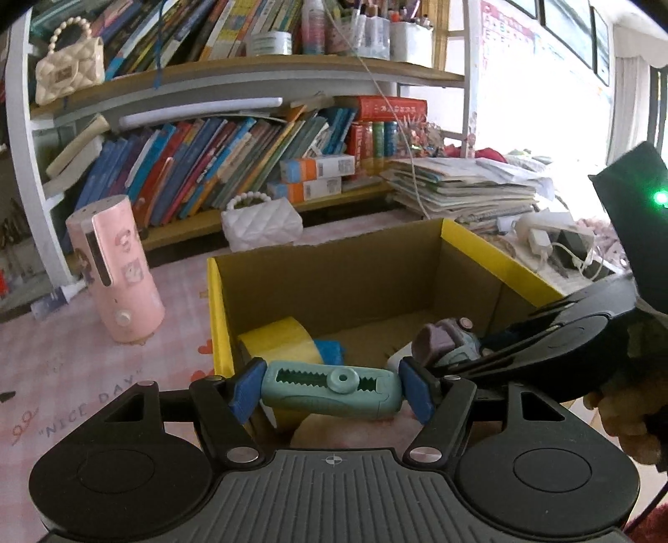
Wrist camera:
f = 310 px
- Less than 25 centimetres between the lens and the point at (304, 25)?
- No.
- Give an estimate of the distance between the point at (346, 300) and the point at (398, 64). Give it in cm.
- ~52.4 centimetres
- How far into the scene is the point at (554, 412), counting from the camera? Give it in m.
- Somewhere near 0.068 metres.
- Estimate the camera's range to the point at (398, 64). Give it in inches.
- That's 19.9 inches.
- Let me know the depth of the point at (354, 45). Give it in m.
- It's about 0.445 metres away.
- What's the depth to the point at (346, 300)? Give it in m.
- The camera is 0.301 metres from the point at (346, 300).
